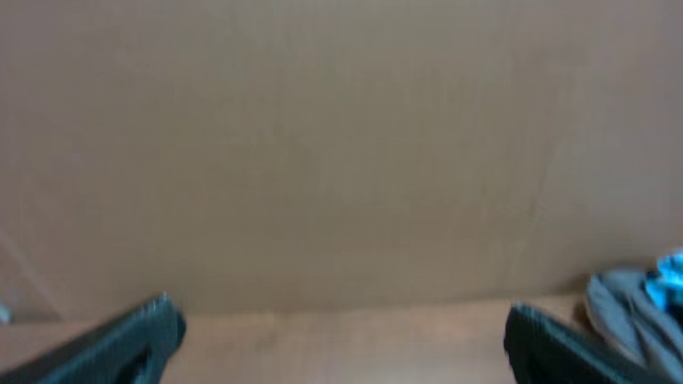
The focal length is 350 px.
What's the camera's distance to the point at (645, 24)?
=> 41.8 cm
what depth is the point at (556, 284) at
=> 68.4 cm
what is distance of the point at (519, 195) to the camera
=> 54.9 cm
From the camera, how far is the point at (596, 230)?
=> 61.5 cm
In the actual world, the point at (519, 195) is how far from the point at (596, 230)?
=> 19.5 cm
If you stretched a string from the point at (56, 230) straight to the point at (556, 284), how long would it be?
=> 87.6 cm
